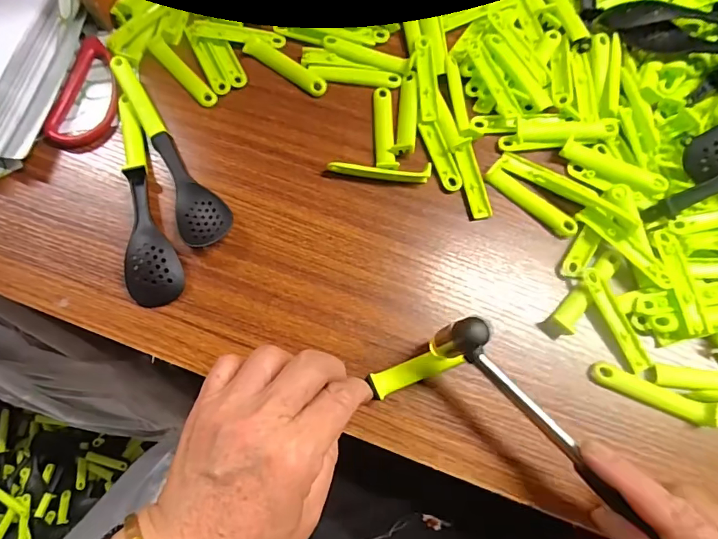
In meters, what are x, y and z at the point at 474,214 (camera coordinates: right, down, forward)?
(0.084, -0.041, 0.349)

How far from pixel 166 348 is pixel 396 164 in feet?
0.707

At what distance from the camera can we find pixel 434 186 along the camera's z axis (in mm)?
356

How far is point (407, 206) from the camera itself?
0.352 m

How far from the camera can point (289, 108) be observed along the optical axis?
36.7 cm

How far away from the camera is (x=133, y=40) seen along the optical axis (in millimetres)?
368

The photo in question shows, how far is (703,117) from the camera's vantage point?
366mm

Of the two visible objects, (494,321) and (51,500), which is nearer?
(494,321)

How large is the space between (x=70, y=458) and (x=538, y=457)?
2.689 ft

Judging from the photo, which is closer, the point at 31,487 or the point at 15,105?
the point at 15,105

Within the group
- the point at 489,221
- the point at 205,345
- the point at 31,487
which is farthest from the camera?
the point at 31,487

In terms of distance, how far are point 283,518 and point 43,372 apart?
43.3 centimetres

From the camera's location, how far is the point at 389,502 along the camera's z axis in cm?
36.6

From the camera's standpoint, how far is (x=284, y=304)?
32.4cm

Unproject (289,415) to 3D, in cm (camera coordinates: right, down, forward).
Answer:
(-3.7, 7.7, 23.7)

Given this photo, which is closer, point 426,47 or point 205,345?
point 205,345

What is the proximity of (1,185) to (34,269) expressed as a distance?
0.261 feet

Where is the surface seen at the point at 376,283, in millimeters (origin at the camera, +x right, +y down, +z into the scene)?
(12, 10, 334)

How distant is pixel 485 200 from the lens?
35.4cm

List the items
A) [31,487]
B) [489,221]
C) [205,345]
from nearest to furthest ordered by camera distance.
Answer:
[205,345]
[489,221]
[31,487]

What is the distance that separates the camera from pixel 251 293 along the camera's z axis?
0.324 metres

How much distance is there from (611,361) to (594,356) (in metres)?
0.011

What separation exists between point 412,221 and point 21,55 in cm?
32.9
